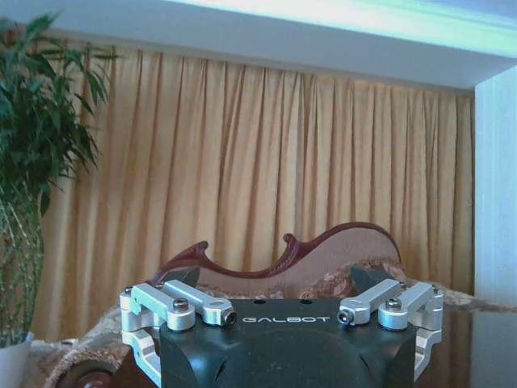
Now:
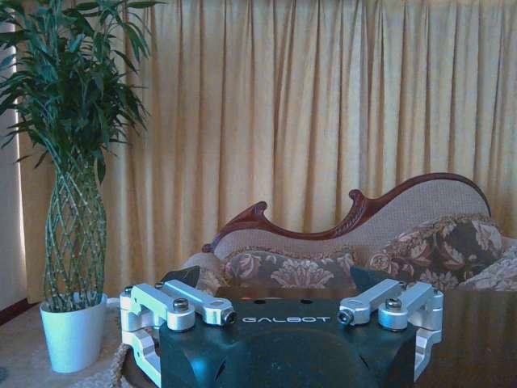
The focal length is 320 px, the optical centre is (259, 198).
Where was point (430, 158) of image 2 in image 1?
[355, 209]
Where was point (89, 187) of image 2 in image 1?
[29, 220]
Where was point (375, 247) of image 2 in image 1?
[303, 285]
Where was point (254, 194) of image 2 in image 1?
[197, 234]
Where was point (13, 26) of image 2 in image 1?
out of view
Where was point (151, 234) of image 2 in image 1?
[89, 271]
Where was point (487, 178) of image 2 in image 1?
[401, 229]
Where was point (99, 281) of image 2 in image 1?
[27, 318]
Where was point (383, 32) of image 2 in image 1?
[317, 102]
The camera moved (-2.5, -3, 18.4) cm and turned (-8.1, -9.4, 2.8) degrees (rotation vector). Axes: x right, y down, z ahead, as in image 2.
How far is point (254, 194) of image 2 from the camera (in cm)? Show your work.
In image 1: (197, 234)
Lens distortion: small
With the camera's turn undone = (197, 234) rotated by (8.1, 9.4, -2.8) degrees = (251, 190)
Disparity in y = 190 − 194 = -4 px, too small to triangulate
Depth by eye ≈ 237.7 cm
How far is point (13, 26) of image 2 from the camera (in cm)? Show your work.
In image 1: out of view, so can't triangulate
Depth by eye ≈ 183.8 cm
